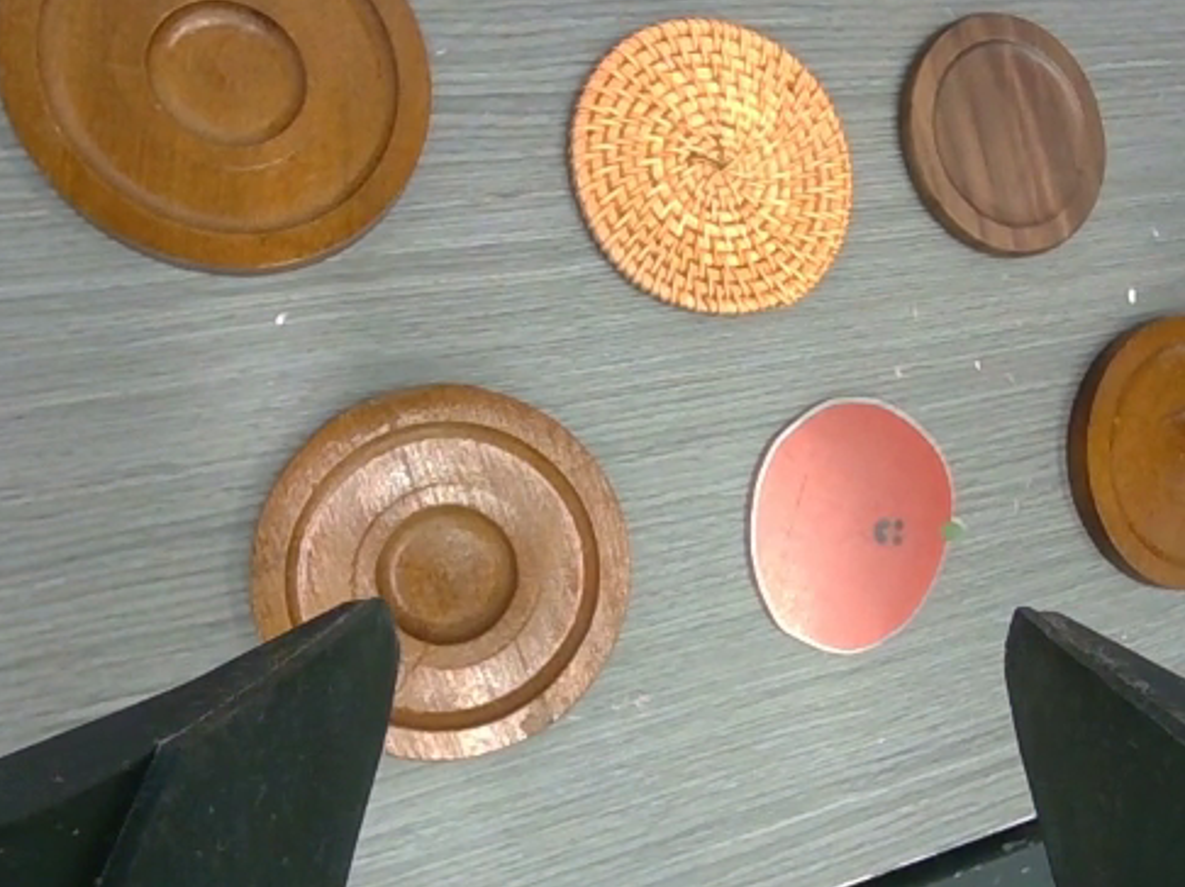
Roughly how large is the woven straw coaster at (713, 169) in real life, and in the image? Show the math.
Real span ≈ 9.6 cm
Opposite edges: (710, 20), (710, 310)
Apparent span = 310 - 20 = 290 px
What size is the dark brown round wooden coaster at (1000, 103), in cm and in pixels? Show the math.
Real span ≈ 8.9 cm
Opposite edges: (1004, 15), (1004, 254)
Apparent span = 254 - 15 = 239 px
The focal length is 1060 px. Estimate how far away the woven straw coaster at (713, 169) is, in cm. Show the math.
Distance = focal length · real span / apparent span = 1060 · 9.6 / 290 = 35.1 cm
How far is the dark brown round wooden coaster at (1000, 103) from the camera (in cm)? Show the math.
Distance = focal length · real span / apparent span = 1060 · 8.9 / 239 = 39.5 cm
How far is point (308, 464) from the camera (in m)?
0.29
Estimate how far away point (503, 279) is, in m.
0.32
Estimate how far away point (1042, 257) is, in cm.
40.1
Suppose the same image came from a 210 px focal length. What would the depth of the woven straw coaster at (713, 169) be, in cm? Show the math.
Distance = focal length · real span / apparent span = 210 · 9.6 / 290 = 7.0 cm
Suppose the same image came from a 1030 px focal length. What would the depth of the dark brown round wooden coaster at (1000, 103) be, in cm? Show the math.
Distance = focal length · real span / apparent span = 1030 · 8.9 / 239 = 38.4 cm
